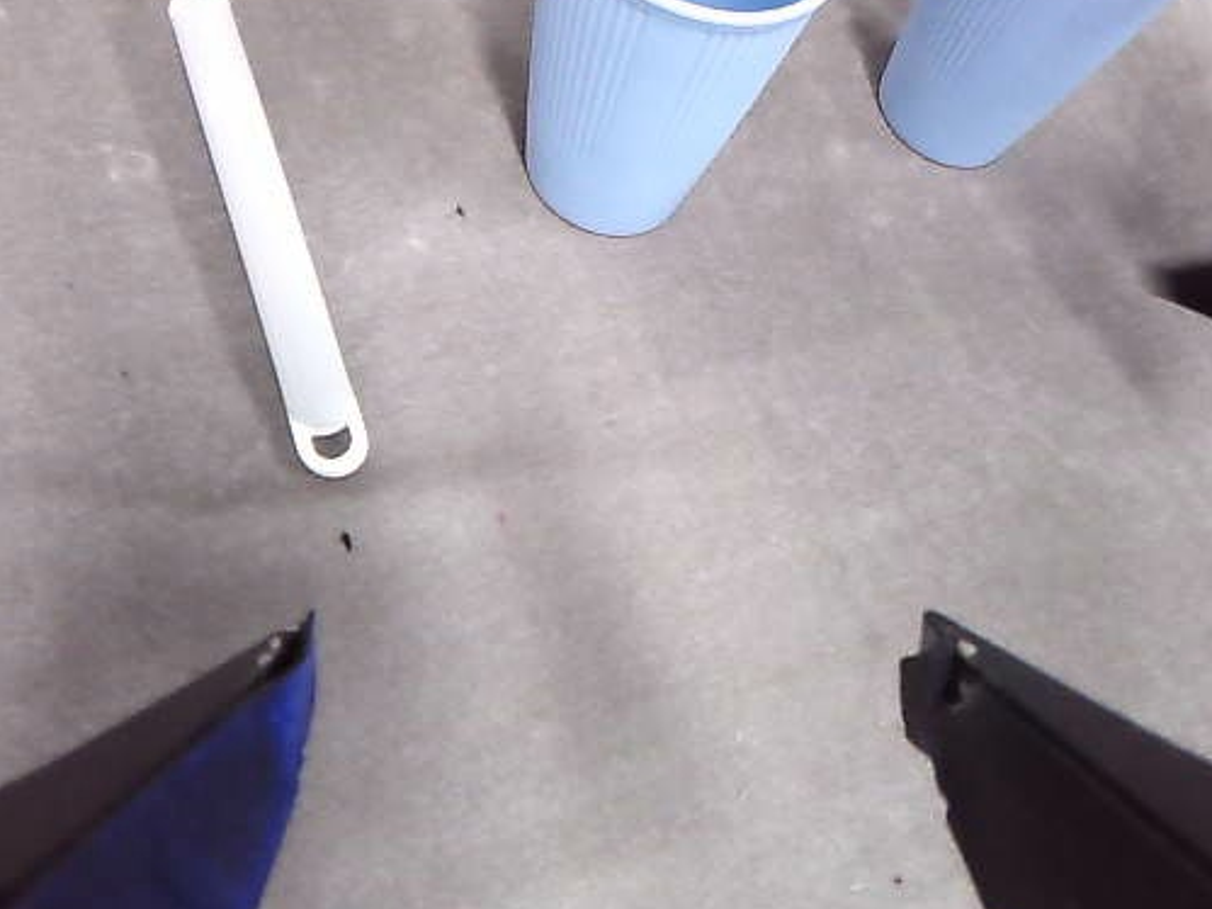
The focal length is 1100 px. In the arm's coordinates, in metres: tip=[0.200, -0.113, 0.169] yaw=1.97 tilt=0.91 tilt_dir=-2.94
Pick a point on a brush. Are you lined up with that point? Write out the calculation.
Brush: pixel (256, 210)
Spot straight below the gripper: (459, 871)
Offset right in the picture ≈ -0.072 m
Offset up in the picture ≈ 0.172 m
Picture right, in the arm's axes = (cos(yaw), sin(yaw)) = (cos(1.97), sin(1.97)) = (-0.389, 0.921)
Picture up, in the arm's axes = (-sin(yaw), cos(yaw)) = (-0.921, -0.389)
Move = offset right × picture right + offset up × picture up = -0.072 × (-0.389, 0.921) + 0.172 × (-0.921, -0.389) = (-0.130, -0.133) m
New position = tip + move = (0.200, -0.113) + (-0.130, -0.133) = (0.070, -0.246) m
Length of the move = √((-0.130)² + (-0.133)²) = 0.186 m
Lined up (within 0.02 m)? 0.186 ≥ 0.02, so no
